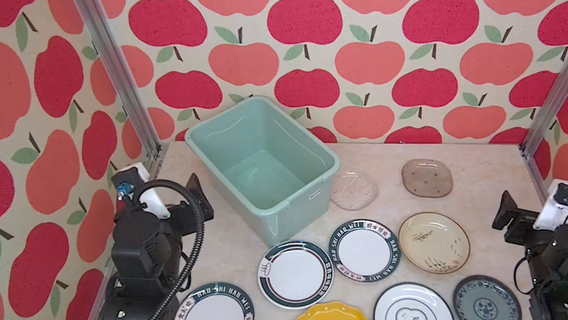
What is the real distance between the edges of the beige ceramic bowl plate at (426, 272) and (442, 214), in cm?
15.7
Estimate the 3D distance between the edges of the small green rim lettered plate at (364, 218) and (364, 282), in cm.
17.5
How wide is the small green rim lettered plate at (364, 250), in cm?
17.8
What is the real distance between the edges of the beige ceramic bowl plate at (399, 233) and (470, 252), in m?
0.177
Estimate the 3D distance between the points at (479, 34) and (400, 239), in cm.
55.7
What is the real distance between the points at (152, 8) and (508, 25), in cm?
87.6
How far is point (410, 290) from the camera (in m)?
0.917
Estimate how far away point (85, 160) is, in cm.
91.5
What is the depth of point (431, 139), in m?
1.243
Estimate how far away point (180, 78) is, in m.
1.093
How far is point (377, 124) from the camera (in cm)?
122.6
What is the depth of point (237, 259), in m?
0.985
